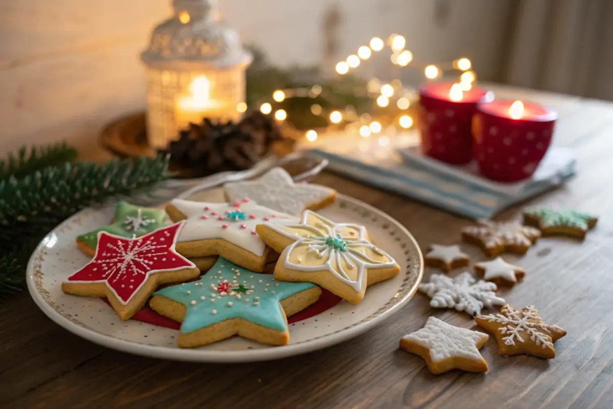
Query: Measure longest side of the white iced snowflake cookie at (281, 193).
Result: Maybe 90 millimeters.
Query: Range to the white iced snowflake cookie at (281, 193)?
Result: Somewhere near 731 millimeters.
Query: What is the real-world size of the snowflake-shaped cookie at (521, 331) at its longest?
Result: 60 millimeters, roughly.
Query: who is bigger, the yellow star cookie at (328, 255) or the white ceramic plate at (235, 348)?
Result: The white ceramic plate, in real size.
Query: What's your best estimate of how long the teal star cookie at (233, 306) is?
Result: Somewhere around 108 millimeters.
